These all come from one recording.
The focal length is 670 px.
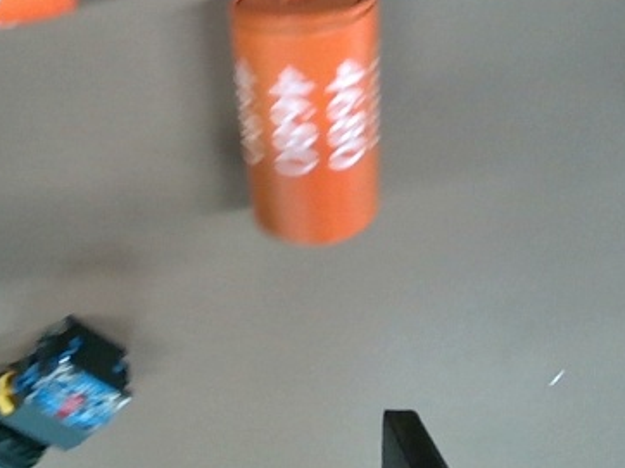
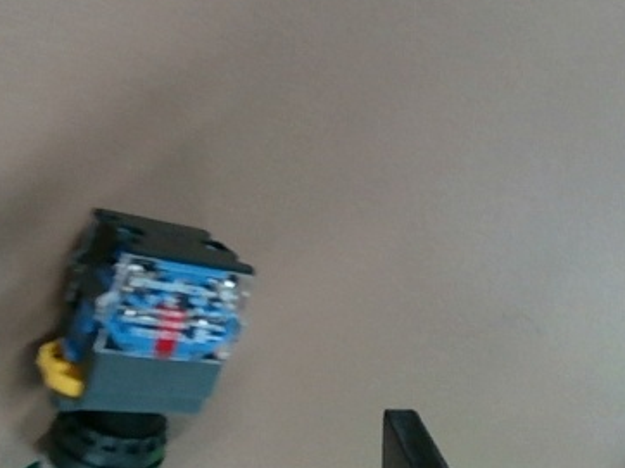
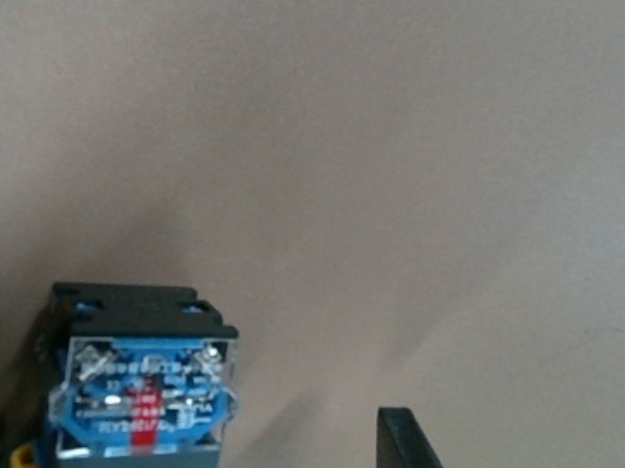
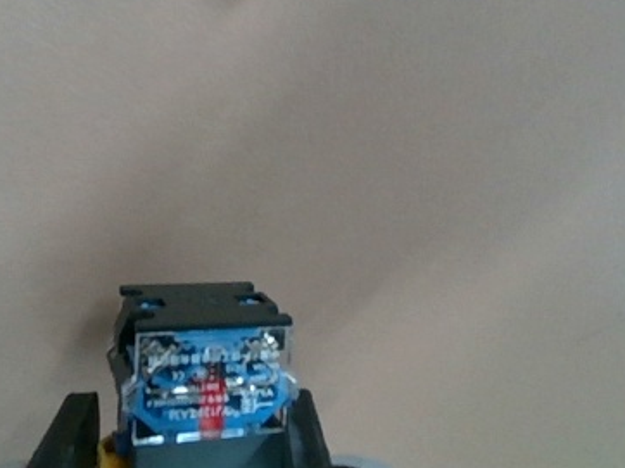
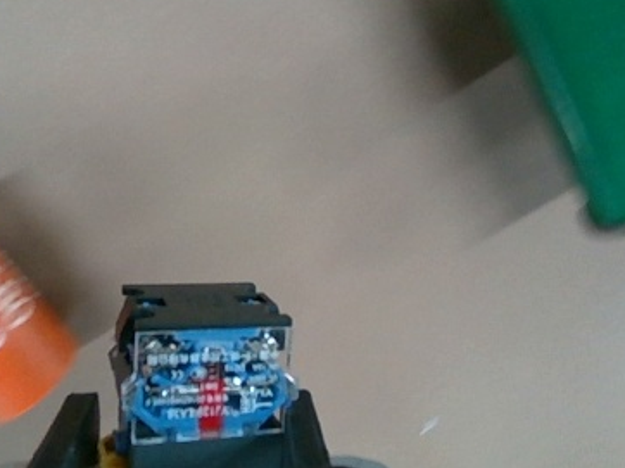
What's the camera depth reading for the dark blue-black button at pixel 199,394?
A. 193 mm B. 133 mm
B.
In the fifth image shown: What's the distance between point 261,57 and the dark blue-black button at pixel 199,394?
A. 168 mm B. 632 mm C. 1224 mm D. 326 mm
A.
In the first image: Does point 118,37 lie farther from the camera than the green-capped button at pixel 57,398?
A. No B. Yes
A.
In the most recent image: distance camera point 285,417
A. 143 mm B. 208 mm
A.
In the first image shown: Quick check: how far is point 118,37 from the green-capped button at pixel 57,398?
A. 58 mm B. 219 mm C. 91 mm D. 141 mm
D.
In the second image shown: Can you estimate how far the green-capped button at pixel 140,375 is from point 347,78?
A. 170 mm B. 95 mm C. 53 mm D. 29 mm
B.
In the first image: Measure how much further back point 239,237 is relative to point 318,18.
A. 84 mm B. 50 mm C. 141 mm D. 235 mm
A.
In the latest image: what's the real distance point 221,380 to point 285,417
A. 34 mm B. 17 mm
B.
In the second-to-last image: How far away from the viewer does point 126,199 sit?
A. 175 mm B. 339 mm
A.
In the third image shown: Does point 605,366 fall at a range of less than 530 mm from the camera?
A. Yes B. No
A.
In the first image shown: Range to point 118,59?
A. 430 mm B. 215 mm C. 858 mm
B.
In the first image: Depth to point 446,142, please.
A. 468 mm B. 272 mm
B.
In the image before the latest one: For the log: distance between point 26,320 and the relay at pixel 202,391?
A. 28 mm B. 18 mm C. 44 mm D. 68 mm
D.
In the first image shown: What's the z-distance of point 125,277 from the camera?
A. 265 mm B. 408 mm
A.
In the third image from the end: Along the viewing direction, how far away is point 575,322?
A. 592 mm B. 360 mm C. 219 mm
C.
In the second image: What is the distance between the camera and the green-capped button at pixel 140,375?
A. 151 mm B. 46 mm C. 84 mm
A.
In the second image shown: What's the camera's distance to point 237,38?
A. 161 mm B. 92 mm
A.
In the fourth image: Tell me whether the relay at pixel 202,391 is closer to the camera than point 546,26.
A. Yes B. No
A.
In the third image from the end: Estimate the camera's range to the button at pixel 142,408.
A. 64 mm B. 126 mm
B.
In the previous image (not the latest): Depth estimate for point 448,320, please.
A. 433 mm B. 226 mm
B.
